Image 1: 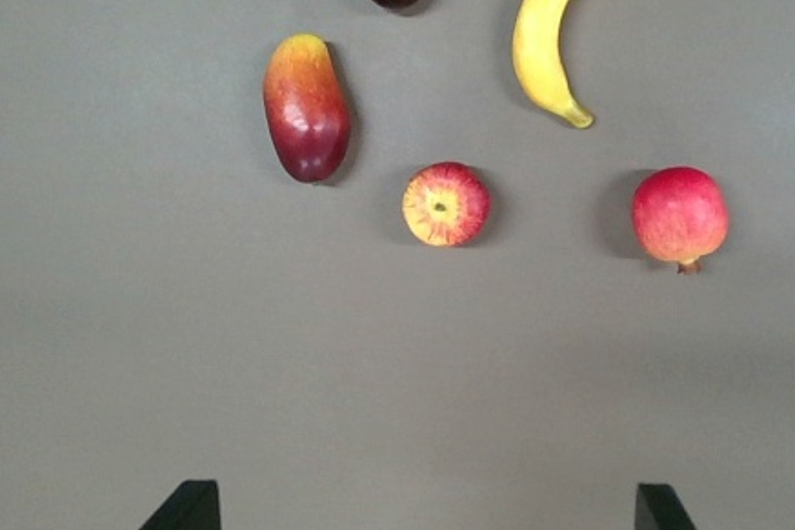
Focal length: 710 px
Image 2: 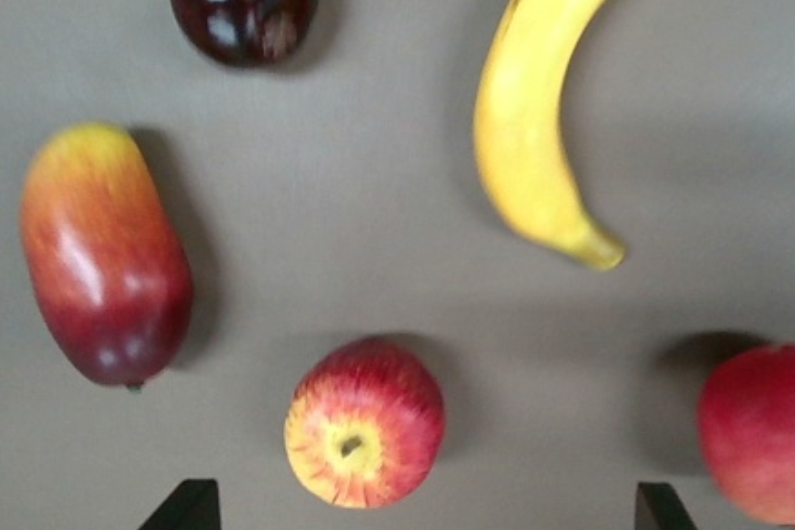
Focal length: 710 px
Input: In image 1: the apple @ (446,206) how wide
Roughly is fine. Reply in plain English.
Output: Close to 3 in.
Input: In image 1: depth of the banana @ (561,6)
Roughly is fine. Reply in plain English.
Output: It's roughly 22 in from the lens.
